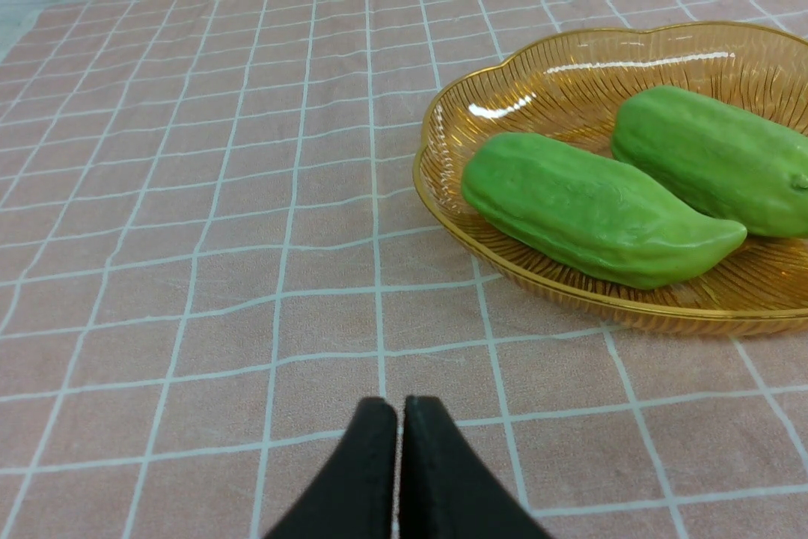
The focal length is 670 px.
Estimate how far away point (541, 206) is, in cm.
28.4
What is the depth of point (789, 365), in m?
0.25
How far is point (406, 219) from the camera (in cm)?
34.7
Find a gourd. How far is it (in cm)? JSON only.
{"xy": [561, 197], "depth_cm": 27.8}
